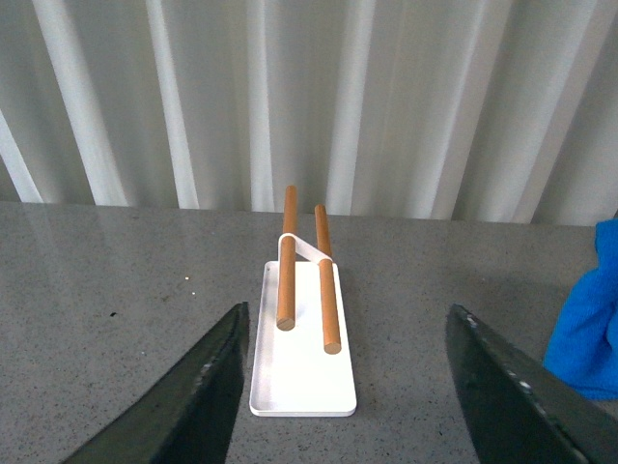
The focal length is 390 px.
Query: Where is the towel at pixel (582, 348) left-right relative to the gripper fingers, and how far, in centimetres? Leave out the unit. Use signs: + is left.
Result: -26.1
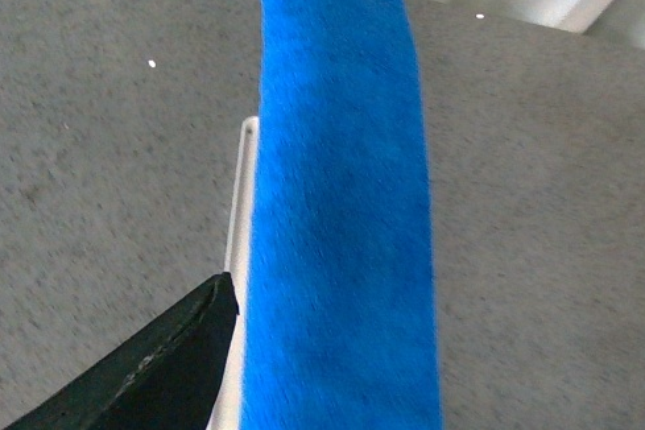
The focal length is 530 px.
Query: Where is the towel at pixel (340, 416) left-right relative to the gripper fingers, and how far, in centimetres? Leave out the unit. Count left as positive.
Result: +2.9
